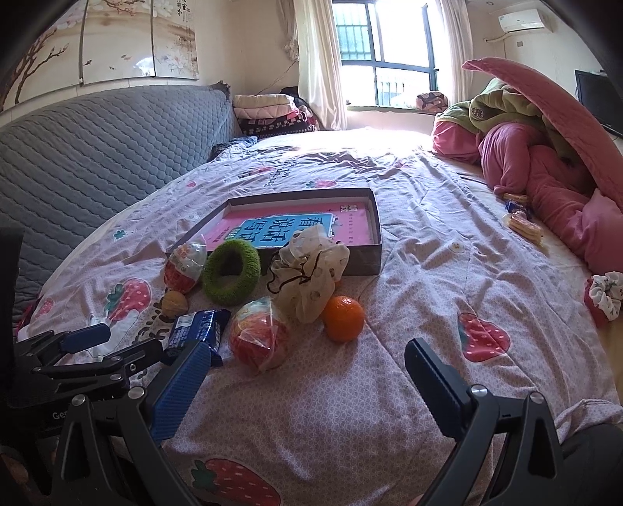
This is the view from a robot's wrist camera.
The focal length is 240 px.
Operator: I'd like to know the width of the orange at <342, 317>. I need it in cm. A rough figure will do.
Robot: The orange at <342, 317>: about 4 centimeters.
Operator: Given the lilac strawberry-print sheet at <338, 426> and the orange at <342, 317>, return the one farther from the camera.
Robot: The orange is deeper.
